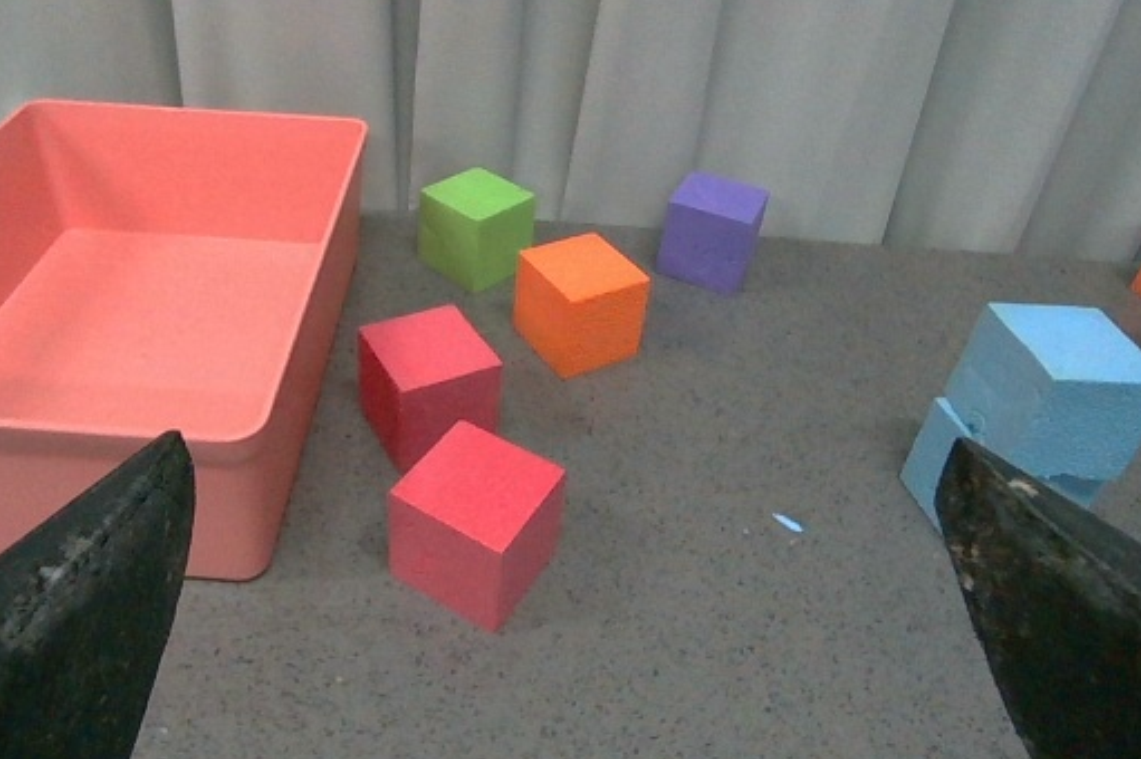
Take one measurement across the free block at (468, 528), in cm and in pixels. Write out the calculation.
True size ≈ 8.2 cm
Opposite edges: (429, 597), (517, 444)
Size in pixels = √((517 - 429)² + (597 - 444)²) = 177 px
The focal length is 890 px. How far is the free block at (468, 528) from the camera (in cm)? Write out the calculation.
Depth = focal length × true size / size in pixels = 890 × 8.2 / 177 = 41.2 cm
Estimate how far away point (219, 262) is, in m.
0.653
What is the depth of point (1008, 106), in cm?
66.1
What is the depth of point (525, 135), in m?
0.707
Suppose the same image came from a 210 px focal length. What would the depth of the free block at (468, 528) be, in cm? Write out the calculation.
Depth = focal length × true size / size in pixels = 210 × 8.2 / 177 = 9.7 cm
